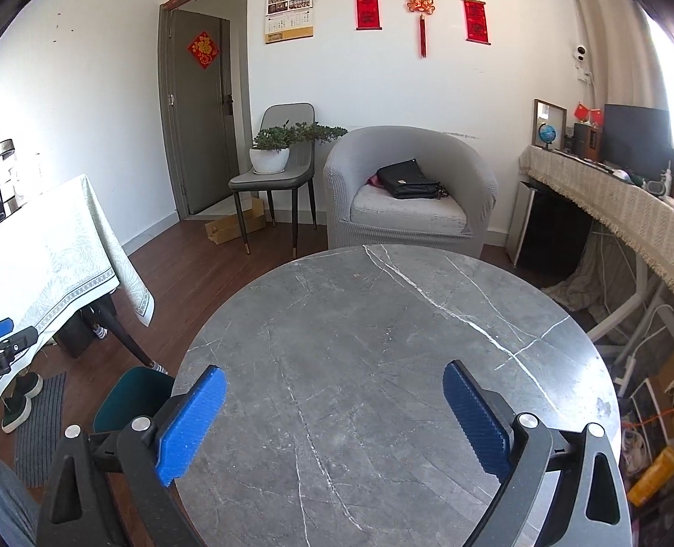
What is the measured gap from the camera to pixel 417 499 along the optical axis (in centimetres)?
13.7

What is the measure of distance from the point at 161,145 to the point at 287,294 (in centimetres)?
225.6

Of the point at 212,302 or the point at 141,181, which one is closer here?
the point at 212,302

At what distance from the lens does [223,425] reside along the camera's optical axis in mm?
190

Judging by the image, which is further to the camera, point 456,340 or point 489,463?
point 456,340

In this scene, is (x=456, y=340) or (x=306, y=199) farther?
(x=306, y=199)

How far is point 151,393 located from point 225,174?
251.0 cm

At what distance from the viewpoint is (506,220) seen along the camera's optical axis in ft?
4.952

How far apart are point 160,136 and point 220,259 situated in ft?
4.316

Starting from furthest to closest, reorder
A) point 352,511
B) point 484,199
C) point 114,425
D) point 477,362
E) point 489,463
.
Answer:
point 484,199 → point 114,425 → point 477,362 → point 352,511 → point 489,463

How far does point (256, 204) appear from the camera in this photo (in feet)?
6.008

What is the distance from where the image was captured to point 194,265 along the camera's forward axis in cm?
146.3

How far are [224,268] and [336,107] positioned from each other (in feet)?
3.729

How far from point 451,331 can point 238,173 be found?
295.4 centimetres

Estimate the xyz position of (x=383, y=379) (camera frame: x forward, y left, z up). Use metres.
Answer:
(0.233, -0.041, -0.094)

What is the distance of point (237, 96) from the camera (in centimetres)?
228.4

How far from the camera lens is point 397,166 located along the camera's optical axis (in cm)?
136.7

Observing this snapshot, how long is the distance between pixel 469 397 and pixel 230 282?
1353mm

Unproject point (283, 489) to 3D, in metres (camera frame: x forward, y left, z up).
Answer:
(0.147, 0.037, -0.150)

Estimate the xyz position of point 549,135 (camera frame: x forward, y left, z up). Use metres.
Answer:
(1.074, -1.195, 0.792)

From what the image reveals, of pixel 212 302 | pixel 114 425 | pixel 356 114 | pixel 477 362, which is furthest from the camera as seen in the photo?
pixel 356 114

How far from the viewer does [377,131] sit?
134.8cm

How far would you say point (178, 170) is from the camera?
1.974m
